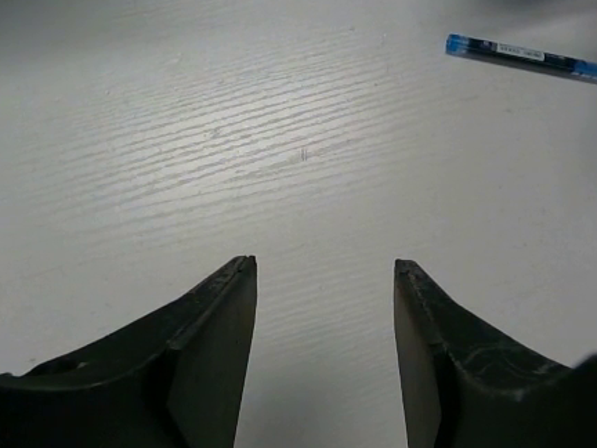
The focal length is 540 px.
The scene depth at the point at 80,313 is 0.28 metres.
The image puts the point at 290,197 at a depth of 0.30 metres.
From the lens, the point at 314,208 is about 0.30 metres away.
The range from the camera to the point at 192,362 is 0.09 metres.
The camera sees the point at 458,425 at a depth of 0.07 metres.
In camera coordinates, the point at 311,208 has a depth of 0.30 metres.
